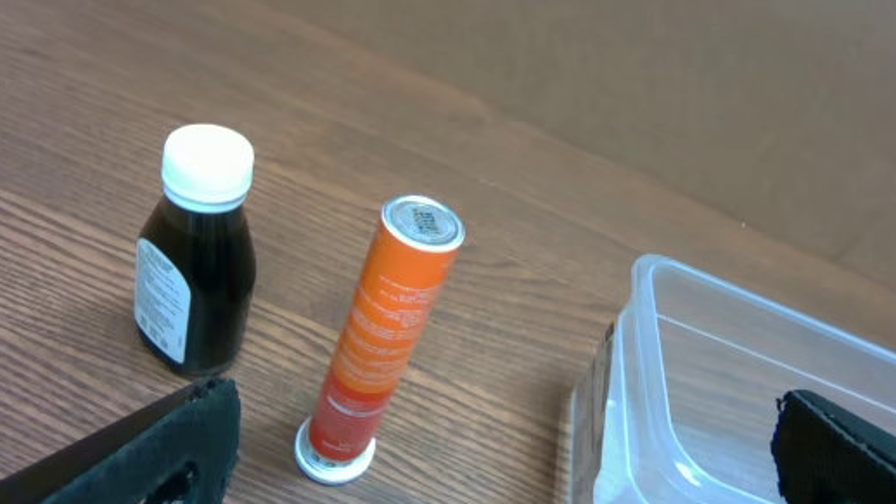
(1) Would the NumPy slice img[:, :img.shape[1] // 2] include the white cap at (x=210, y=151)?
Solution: yes
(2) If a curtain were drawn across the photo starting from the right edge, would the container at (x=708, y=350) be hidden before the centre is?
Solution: yes
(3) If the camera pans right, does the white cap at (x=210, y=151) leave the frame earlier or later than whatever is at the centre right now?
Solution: earlier
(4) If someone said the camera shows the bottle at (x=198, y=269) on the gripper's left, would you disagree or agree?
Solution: agree
